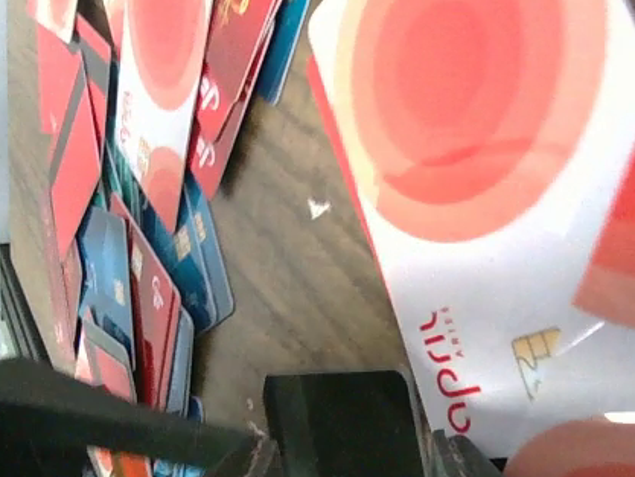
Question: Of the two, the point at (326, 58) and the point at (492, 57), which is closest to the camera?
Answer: point at (492, 57)

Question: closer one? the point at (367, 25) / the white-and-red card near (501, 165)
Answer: white-and-red card near (501, 165)

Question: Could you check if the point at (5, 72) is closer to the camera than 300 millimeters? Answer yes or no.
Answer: No

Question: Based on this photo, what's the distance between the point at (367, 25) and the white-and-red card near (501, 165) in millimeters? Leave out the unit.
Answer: 38

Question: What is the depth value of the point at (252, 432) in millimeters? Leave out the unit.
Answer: 155

